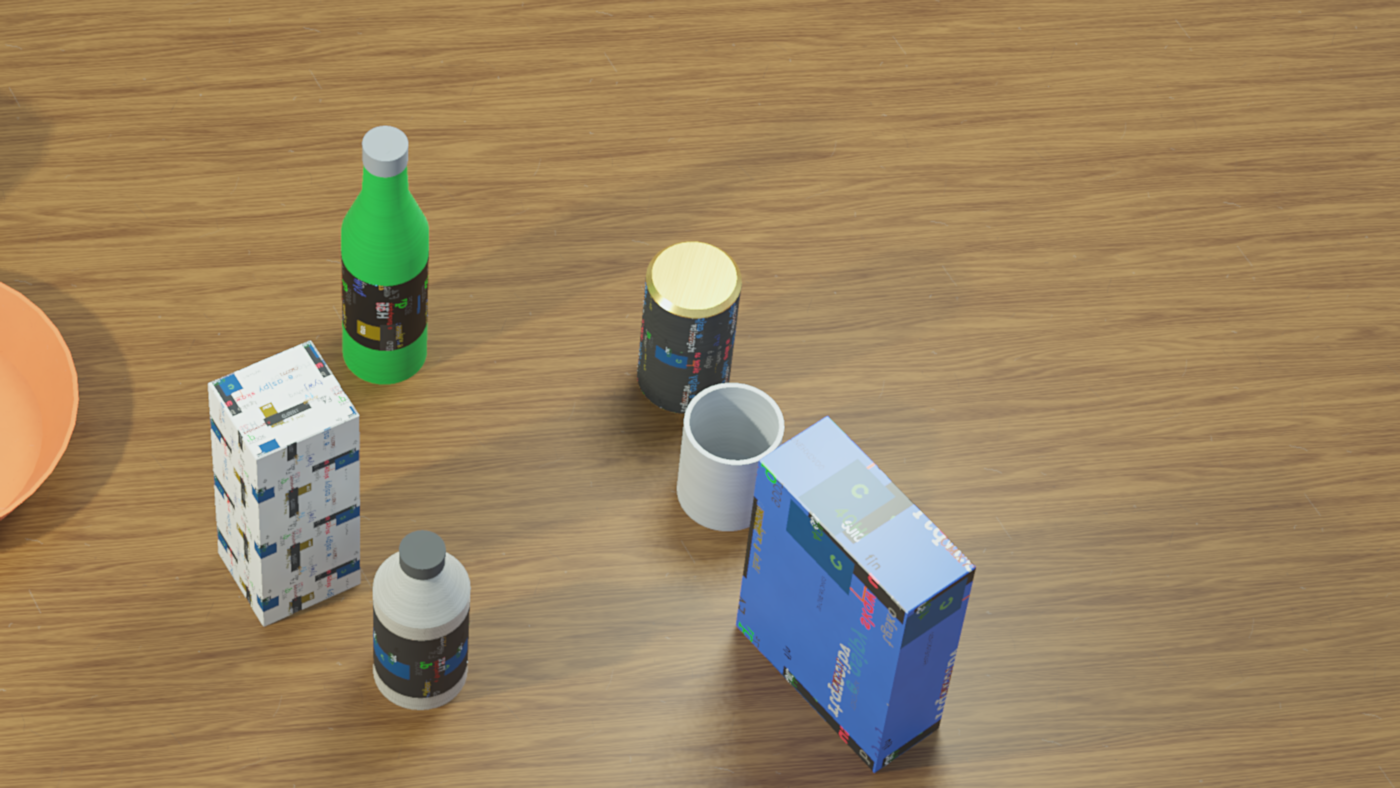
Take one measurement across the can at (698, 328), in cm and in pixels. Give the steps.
Real size: about 6.5 cm
Edge pixels: (642, 322), (735, 333)
Size in the image = sqrt((735 - 642)^2 + (333 - 322)^2) = 94 px
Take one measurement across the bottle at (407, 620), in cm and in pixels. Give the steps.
Real size: about 6.2 cm
Edge pixels: (373, 620), (468, 620)
Size in the image = 468 - 373 = 95 px
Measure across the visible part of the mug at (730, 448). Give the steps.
Real size: about 10.1 cm
Edge pixels: (719, 529), (739, 384)
Size in the image = sqrt((739 - 719)^2 + (529 - 384)^2) = 146 px
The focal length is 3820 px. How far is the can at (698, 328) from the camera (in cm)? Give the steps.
Distance from the camera = focal length * real size / size in the image = 3820 * 6.5 / 94 = 264.1 cm
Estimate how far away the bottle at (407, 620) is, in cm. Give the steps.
Distance from the camera = focal length * real size / size in the image = 3820 * 6.2 / 95 = 249.3 cm
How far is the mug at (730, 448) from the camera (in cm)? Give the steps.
Distance from the camera = focal length * real size / size in the image = 3820 * 10.1 / 146 = 264.3 cm
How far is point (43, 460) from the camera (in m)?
2.62
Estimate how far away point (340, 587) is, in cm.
259.3
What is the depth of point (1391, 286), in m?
2.82
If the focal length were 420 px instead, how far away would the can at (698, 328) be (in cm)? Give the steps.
Distance from the camera = focal length * real size / size in the image = 420 * 6.5 / 94 = 29.0 cm
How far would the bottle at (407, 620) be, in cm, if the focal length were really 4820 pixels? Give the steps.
Distance from the camera = focal length * real size / size in the image = 4820 * 6.2 / 95 = 314.6 cm
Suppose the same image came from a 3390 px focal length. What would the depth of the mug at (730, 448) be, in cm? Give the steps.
Distance from the camera = focal length * real size / size in the image = 3390 * 10.1 / 146 = 234.5 cm
